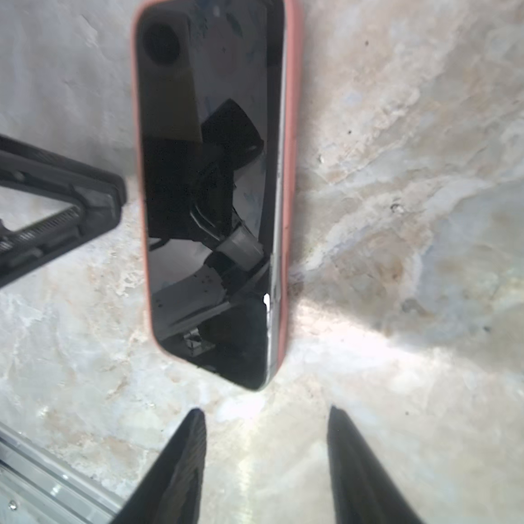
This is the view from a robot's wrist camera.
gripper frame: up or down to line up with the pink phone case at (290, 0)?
Up.
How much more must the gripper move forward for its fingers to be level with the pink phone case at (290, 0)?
Approx. 6.2 centimeters.
